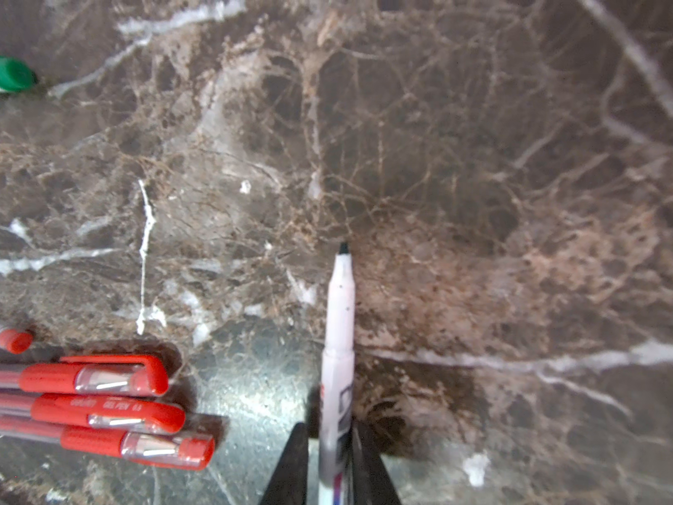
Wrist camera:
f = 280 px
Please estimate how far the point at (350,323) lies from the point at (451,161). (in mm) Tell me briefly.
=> roughly 54 millimetres
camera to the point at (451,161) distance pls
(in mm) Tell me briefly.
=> Roughly 83 millimetres from the viewpoint.
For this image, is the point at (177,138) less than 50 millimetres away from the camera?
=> No.
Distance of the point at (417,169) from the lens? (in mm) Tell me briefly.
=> 84 millimetres.
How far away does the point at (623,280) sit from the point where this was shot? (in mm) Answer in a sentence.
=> The depth is 79 millimetres.
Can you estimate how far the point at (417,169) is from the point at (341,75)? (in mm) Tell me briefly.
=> Best guess: 35 millimetres.
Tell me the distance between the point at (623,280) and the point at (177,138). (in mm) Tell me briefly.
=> 141 millimetres or so.
